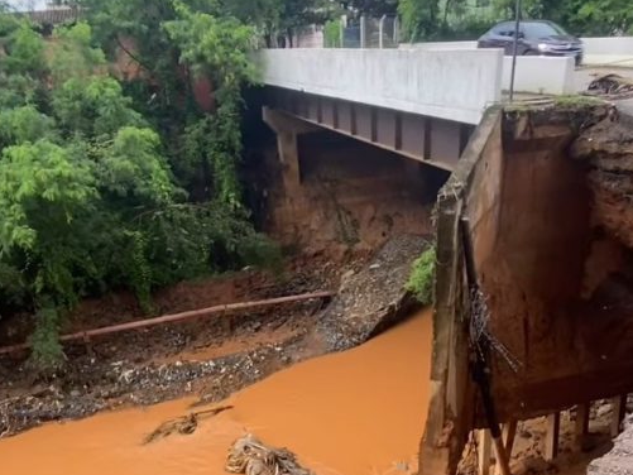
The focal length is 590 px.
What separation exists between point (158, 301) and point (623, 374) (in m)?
10.3

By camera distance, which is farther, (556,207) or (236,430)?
(236,430)

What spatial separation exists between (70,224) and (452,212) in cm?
892

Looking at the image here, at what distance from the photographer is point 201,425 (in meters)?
10.5

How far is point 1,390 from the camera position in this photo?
11.6 m

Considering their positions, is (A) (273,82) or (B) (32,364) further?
(A) (273,82)

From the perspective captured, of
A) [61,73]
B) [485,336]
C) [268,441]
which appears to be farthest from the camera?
[61,73]

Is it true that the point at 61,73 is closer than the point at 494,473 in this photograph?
No

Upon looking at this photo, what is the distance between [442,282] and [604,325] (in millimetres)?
3845

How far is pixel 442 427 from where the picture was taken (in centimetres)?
674

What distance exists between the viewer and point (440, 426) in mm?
6724

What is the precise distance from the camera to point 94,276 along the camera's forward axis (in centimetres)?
1327

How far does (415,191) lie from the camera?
1803 centimetres

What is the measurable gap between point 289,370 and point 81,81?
8522mm

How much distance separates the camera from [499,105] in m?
7.55

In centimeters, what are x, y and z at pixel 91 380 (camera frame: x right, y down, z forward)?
(-467, 297, 1215)

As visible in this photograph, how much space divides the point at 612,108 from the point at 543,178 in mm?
1252

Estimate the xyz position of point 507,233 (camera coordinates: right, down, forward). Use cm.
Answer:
(259, -6, 803)

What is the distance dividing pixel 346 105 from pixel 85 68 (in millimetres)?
6873

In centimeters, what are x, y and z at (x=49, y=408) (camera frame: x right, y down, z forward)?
(-510, 328, 1120)

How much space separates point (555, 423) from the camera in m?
8.65

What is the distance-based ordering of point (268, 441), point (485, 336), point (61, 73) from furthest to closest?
point (61, 73)
point (268, 441)
point (485, 336)

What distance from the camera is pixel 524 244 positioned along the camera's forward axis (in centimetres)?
819
